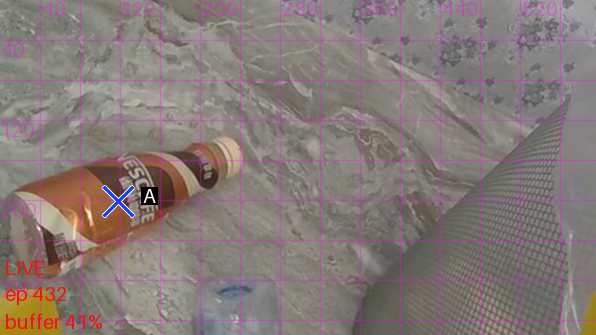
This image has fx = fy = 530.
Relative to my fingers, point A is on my left.
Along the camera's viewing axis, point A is 13 inches out.
